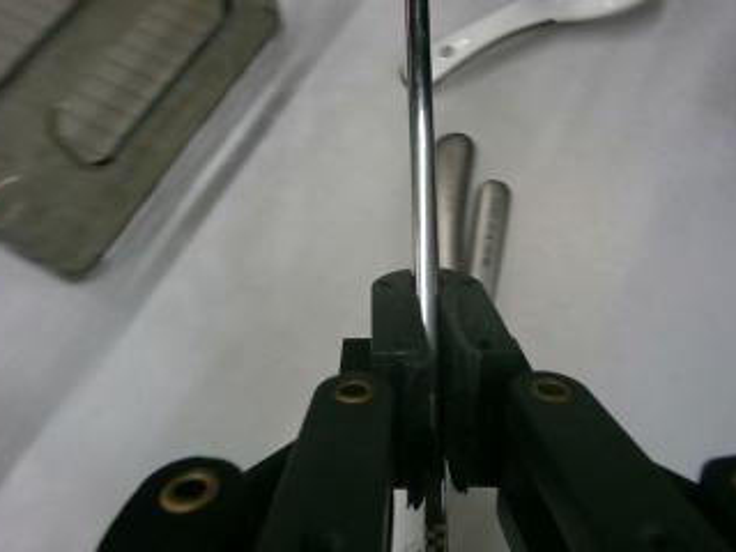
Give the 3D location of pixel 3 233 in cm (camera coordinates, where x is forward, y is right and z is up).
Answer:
(15.1, -10.9, 1.3)

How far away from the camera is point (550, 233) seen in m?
0.192

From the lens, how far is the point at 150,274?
191mm

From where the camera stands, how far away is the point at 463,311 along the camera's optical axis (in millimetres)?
90

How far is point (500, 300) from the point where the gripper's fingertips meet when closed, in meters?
0.079

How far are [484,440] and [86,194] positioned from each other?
0.154 meters

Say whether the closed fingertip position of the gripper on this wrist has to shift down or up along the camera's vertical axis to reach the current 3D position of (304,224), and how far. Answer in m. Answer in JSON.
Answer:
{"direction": "up", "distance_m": 0.028}

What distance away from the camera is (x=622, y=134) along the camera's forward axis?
0.679 ft

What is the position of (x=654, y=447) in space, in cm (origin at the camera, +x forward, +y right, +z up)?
(16.4, 9.7, -5.8)

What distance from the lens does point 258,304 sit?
7.32 inches

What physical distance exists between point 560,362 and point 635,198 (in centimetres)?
7.6

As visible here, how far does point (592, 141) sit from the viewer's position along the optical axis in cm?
20.6

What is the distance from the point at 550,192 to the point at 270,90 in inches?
5.02

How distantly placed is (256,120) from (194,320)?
3.52 inches

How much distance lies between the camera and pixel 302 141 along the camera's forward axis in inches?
8.28

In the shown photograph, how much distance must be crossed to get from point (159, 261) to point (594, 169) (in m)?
0.177

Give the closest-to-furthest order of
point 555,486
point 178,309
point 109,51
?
point 555,486, point 109,51, point 178,309

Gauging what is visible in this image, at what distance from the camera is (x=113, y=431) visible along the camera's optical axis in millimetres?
172

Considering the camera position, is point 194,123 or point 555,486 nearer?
point 555,486

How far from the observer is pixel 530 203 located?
197 millimetres

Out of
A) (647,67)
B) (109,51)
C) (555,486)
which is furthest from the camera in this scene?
(647,67)

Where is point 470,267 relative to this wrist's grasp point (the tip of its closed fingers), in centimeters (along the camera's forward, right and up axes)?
(7.3, 2.6, 1.1)

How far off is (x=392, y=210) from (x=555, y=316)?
74mm

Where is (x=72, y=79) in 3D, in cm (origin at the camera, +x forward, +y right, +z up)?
(14.4, -8.4, 5.6)

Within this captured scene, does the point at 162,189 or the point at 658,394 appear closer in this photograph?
the point at 658,394

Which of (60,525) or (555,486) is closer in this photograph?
(555,486)

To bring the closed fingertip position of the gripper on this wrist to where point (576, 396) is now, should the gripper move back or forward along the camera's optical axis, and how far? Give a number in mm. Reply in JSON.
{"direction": "back", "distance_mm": 44}
